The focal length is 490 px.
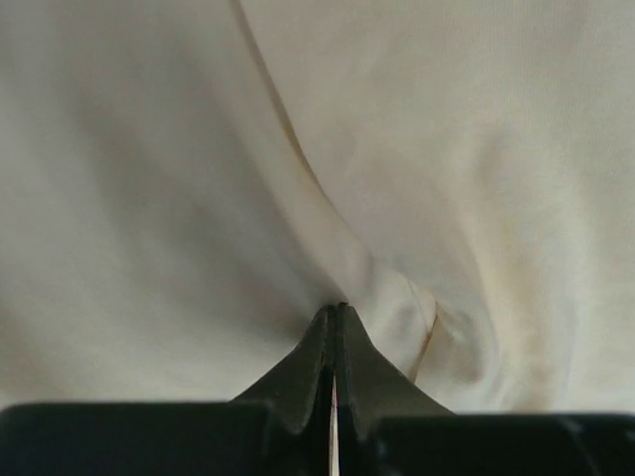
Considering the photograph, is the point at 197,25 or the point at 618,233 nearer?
the point at 197,25

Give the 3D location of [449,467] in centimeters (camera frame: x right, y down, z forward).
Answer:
(0.9, 1.5, 3.1)

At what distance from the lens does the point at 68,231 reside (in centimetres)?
12.3

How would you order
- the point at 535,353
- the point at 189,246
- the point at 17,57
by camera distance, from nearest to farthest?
the point at 17,57, the point at 189,246, the point at 535,353

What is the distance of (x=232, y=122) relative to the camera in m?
0.118

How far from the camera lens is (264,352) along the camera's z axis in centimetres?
15.4

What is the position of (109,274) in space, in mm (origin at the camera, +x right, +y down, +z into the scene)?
(-55, 10, 130)

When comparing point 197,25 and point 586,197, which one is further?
point 586,197

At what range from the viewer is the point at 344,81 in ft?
0.383

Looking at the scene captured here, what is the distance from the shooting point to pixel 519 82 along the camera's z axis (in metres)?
0.121

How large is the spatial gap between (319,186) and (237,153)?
0.023 meters

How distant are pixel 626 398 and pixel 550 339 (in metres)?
0.053

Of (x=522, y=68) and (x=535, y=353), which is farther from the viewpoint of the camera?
(x=535, y=353)

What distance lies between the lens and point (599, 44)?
117 millimetres

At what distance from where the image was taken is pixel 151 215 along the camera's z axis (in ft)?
0.413

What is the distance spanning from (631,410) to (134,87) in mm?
203

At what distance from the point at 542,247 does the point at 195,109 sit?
0.104 meters

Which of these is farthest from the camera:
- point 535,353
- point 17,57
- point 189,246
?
point 535,353

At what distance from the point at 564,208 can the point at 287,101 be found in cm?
8.4

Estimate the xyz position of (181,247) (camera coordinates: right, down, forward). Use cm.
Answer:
(-3.6, 0.3, 13.1)

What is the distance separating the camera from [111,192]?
0.398 ft

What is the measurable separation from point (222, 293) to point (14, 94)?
6.8cm

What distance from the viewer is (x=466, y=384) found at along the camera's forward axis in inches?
6.31
